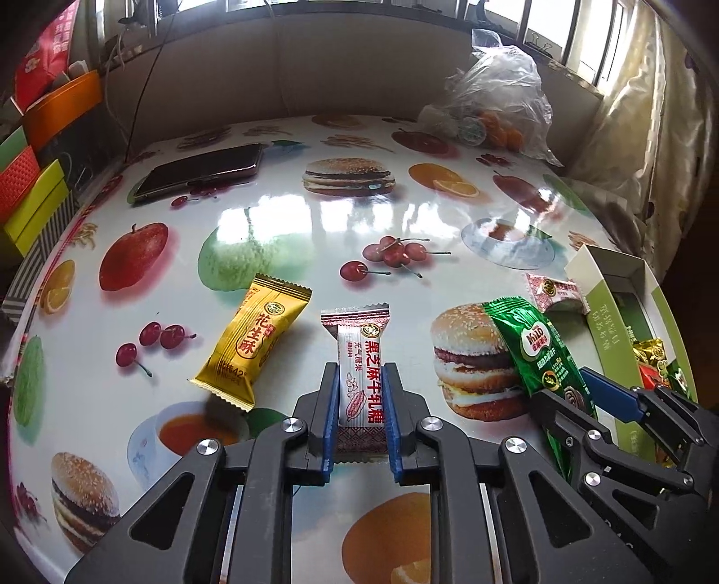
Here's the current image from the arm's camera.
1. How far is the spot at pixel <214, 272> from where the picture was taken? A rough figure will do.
approx. 18 centimeters
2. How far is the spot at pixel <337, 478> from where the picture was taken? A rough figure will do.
approx. 12 centimeters
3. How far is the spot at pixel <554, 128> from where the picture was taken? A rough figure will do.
approx. 43 centimeters
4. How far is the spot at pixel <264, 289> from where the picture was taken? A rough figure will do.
approx. 16 centimeters
